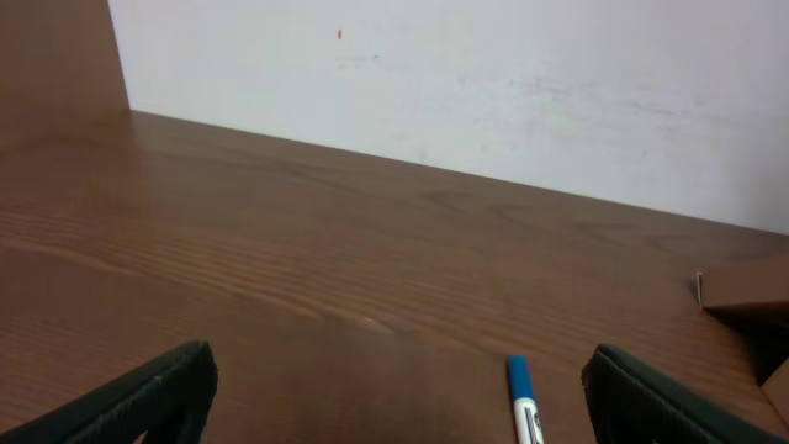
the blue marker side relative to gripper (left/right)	right
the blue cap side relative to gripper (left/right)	right
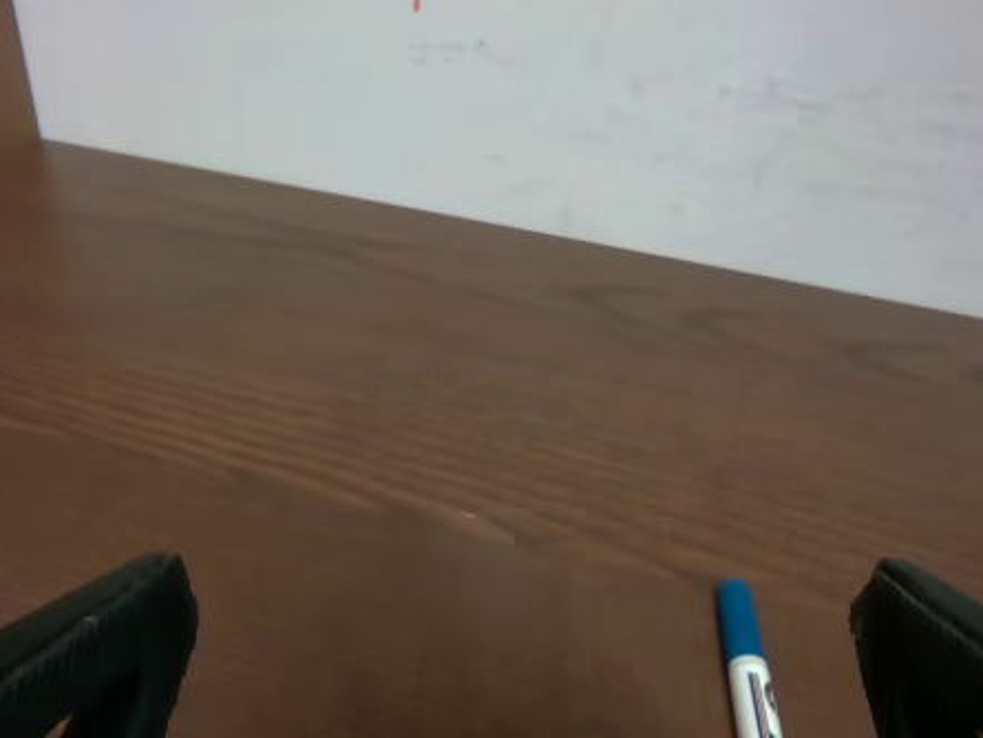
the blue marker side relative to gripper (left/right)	right
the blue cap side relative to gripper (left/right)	right
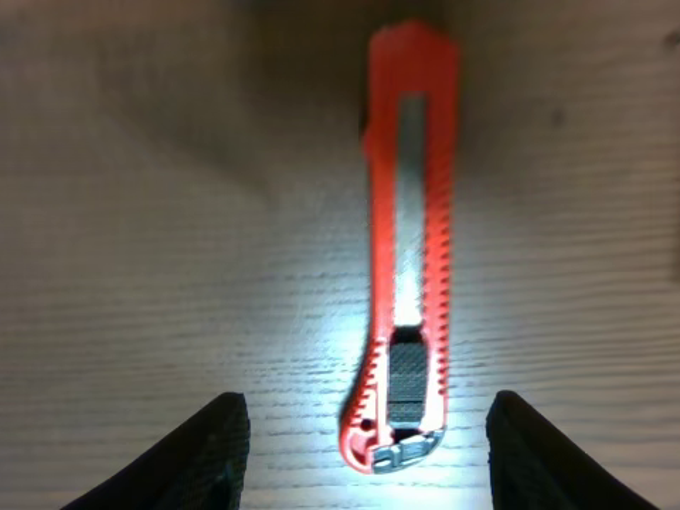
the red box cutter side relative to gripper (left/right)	right
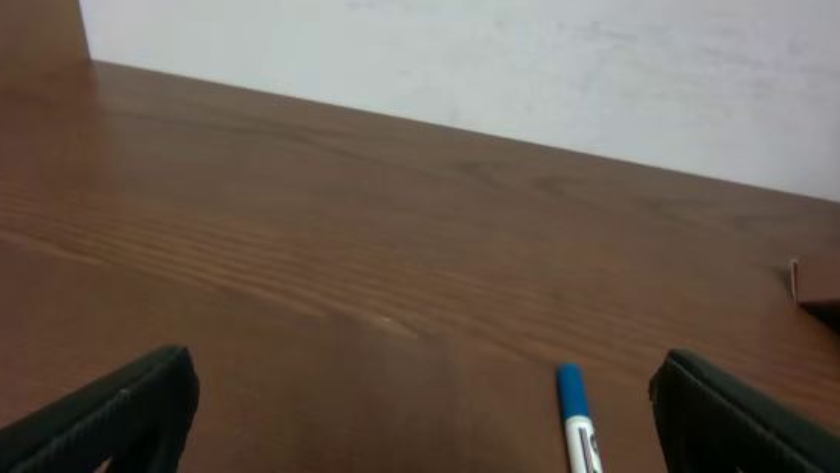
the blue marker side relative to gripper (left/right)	right
